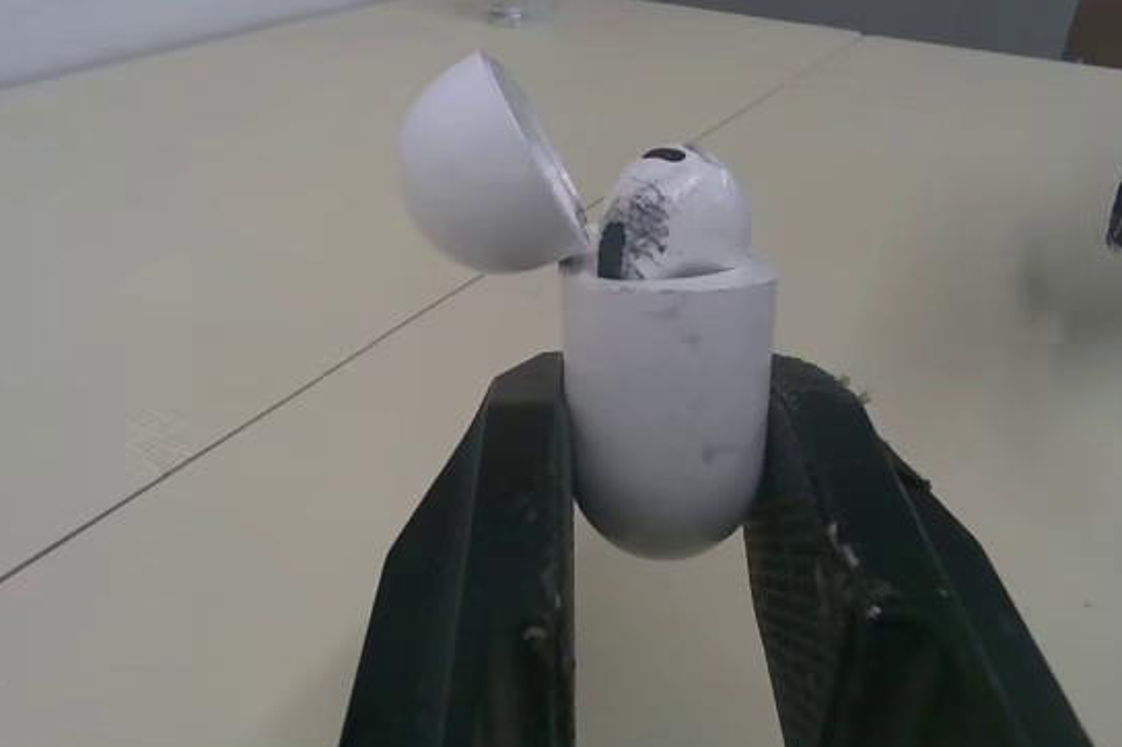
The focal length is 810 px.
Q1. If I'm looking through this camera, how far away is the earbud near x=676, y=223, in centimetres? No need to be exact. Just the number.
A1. 7

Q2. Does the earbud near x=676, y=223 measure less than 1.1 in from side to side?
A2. Yes

